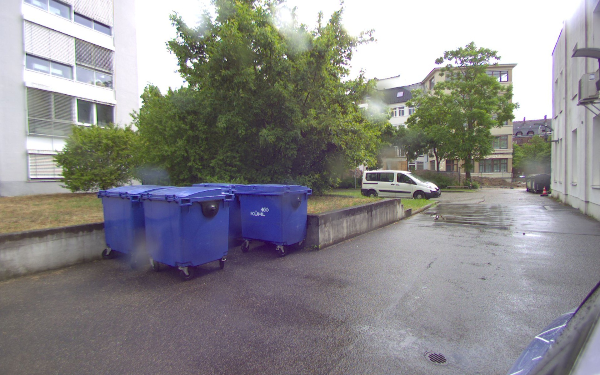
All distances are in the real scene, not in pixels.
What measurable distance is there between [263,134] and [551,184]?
2396 centimetres

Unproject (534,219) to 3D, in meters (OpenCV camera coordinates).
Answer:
(8.04, 1.16, 10.47)

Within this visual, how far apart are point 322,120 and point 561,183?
637 inches

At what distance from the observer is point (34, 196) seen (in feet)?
40.6

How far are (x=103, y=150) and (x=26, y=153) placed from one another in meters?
4.75

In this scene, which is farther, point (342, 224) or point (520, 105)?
point (520, 105)

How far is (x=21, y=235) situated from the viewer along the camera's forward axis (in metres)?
4.84

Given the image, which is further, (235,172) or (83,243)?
(235,172)

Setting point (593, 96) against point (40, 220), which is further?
point (593, 96)

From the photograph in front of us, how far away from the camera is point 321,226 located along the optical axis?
6.39 metres

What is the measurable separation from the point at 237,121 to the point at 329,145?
3818mm

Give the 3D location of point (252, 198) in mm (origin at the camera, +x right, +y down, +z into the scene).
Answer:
(-856, 272, 6085)

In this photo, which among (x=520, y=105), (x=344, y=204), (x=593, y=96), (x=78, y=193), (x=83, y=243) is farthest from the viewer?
(x=520, y=105)

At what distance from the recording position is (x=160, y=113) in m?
10.8

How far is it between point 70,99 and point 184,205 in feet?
55.7

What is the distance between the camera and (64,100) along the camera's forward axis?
55.2ft

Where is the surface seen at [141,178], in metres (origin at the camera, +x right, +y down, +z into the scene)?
(-5.80, -0.19, 11.63)

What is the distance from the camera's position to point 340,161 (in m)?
11.5

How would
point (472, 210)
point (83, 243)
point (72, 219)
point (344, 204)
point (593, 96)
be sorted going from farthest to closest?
point (472, 210)
point (593, 96)
point (344, 204)
point (72, 219)
point (83, 243)

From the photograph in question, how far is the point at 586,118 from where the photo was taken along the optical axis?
37.3 feet

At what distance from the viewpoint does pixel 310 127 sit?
10.1 metres

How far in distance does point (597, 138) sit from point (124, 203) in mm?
14261

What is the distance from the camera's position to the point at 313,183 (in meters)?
12.0
